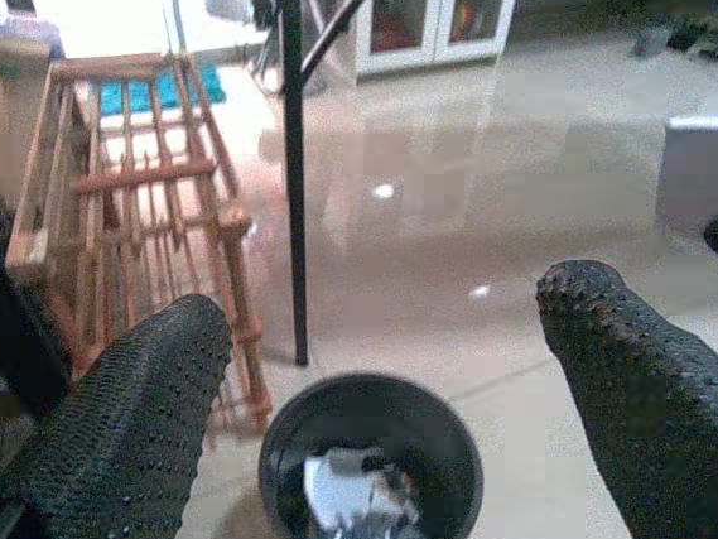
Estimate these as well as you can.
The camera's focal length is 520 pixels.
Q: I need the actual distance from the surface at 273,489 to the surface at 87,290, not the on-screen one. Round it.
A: 12 inches
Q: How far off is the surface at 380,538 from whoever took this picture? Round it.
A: 25 inches
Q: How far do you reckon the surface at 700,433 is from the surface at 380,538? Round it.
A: 26 inches
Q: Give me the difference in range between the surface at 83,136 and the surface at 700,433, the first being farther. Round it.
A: 25 inches
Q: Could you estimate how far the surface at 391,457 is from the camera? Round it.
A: 28 inches
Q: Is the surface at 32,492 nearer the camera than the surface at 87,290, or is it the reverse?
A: The surface at 32,492
